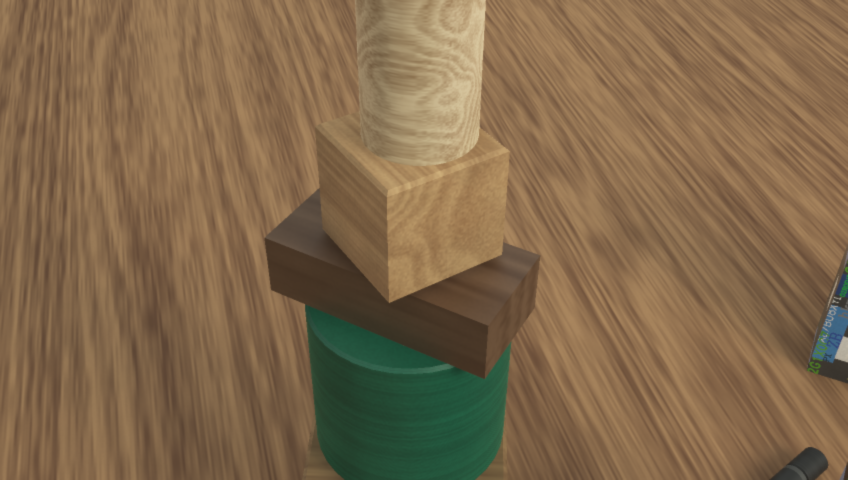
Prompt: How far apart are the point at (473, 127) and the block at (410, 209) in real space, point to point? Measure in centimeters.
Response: 2.4 centimeters

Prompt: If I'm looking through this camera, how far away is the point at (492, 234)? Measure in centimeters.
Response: 24.3 centimeters

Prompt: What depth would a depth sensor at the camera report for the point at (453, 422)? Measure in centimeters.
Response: 26.1 centimeters

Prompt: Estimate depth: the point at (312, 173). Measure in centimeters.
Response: 50.8 centimeters

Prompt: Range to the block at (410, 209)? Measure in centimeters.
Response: 22.1 centimeters

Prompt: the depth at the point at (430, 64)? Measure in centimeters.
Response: 20.6 centimeters

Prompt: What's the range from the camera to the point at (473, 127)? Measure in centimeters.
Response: 22.5 centimeters

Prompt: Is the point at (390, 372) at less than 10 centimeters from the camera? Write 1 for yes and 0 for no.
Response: 0

